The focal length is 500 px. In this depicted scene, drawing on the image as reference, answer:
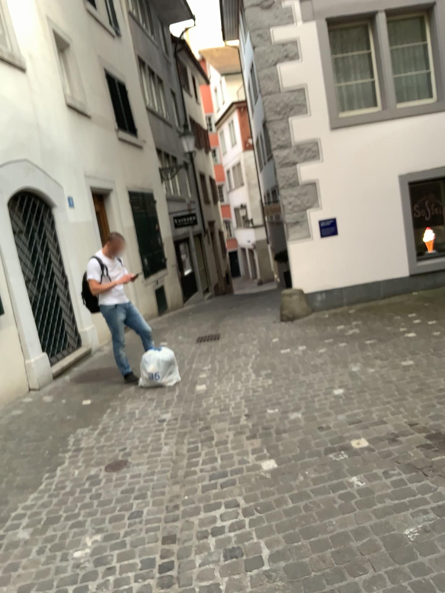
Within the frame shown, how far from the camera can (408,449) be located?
2.91 meters

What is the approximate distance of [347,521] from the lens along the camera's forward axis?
2395 millimetres

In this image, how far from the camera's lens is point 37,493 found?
3291 mm

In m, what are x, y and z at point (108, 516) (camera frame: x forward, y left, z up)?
(2.88, 0.66, -1.28)

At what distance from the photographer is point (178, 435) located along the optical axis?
12.7ft

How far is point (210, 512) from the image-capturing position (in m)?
2.74

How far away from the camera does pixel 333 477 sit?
2799 mm

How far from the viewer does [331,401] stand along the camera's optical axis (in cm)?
391

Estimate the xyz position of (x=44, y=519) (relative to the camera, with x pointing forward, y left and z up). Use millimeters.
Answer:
(2965, 1061, -1327)

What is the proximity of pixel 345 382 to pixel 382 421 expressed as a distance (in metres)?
0.93

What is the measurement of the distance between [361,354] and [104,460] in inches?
105

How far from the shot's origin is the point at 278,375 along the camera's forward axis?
4859 millimetres

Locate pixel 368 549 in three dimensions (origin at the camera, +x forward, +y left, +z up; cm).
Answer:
(218, -63, -111)

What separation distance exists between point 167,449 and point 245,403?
2.95ft

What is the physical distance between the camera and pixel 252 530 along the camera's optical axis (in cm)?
250
